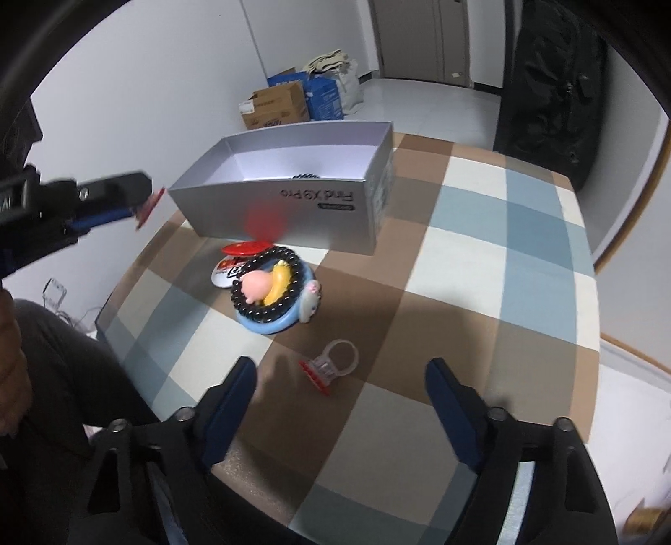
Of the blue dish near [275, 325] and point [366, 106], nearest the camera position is the blue dish near [275, 325].
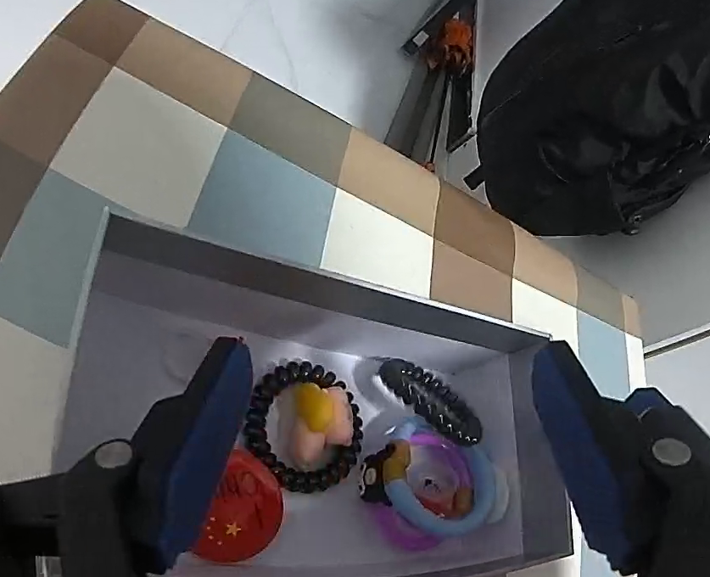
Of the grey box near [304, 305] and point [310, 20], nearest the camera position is the grey box near [304, 305].
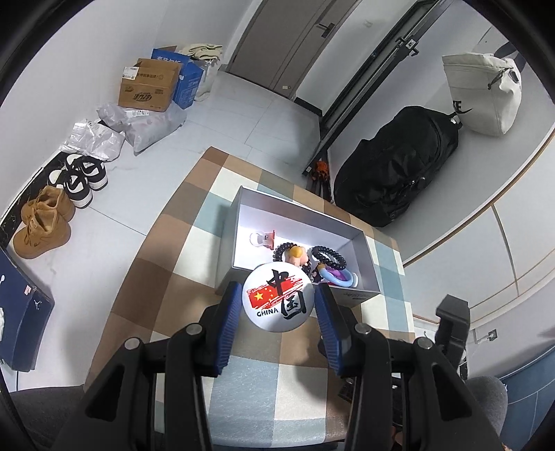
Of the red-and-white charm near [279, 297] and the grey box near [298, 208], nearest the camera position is the red-and-white charm.
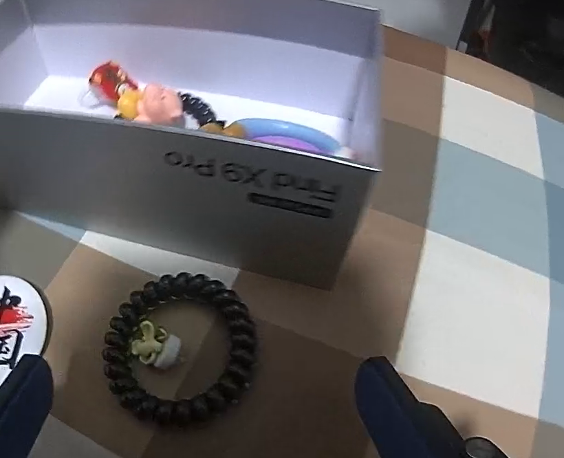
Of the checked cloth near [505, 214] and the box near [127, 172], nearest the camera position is the box.
